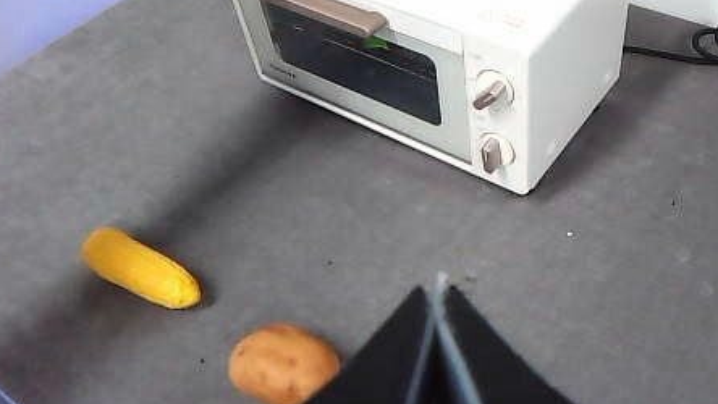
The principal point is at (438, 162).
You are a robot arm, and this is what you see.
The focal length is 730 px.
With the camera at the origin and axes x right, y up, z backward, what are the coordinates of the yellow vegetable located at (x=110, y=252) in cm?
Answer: (-30.2, -8.3, -67.4)
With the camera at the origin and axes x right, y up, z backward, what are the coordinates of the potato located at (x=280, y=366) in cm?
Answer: (-12.2, -15.8, -56.6)
